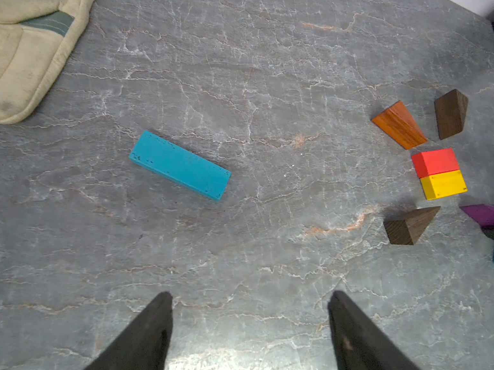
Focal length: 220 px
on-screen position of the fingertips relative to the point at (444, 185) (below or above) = Below.
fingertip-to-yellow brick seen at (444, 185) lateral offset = Right 10 inches.
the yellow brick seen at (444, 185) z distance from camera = 11 inches.
